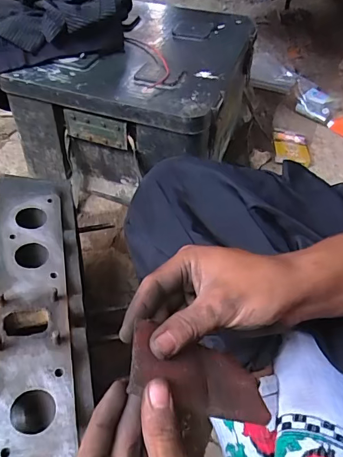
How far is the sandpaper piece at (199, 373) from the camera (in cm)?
29.5
